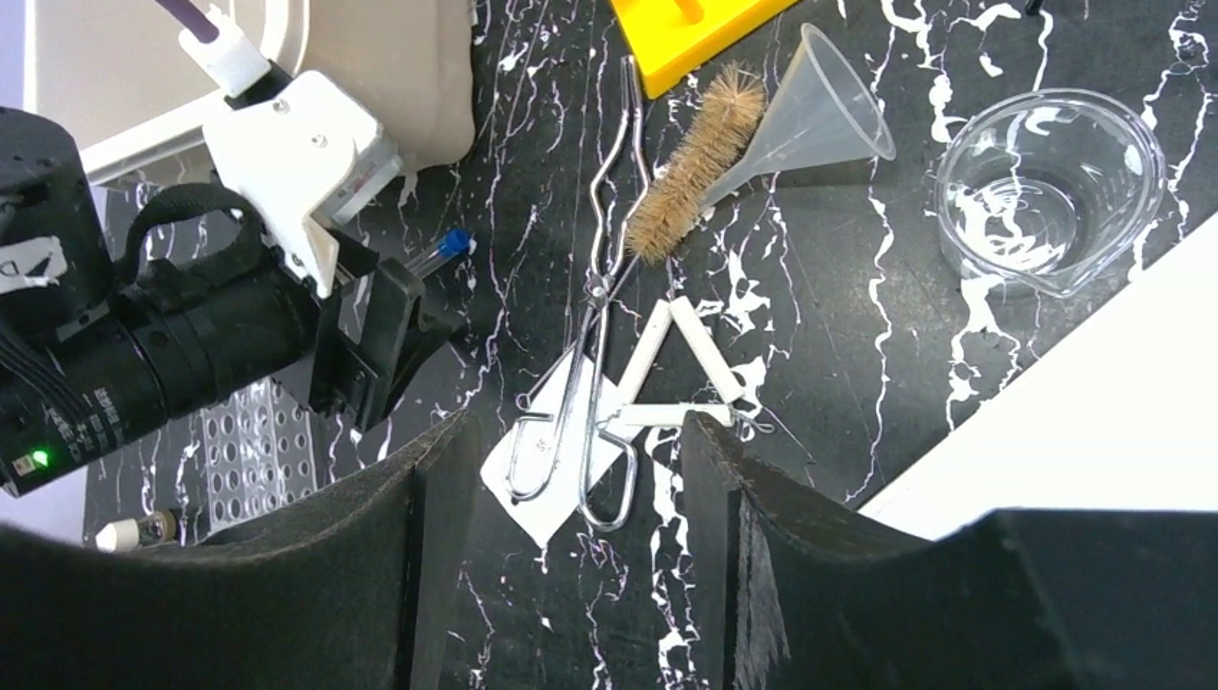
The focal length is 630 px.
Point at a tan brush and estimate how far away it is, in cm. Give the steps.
Pixel: (717, 137)
Endpoints: (674, 152), (717, 178)
Apparent span = sqrt((717 - 674)**2 + (178 - 152)**2) = 50 px
True span ~ 2.4 cm
Distance from the camera = focal length * true span / apparent span = 630 * 2.4 / 50 = 30.2 cm
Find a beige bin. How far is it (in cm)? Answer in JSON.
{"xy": [115, 82], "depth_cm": 35.7}
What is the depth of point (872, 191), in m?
0.272
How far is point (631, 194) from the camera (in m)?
0.325
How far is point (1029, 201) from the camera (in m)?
0.244
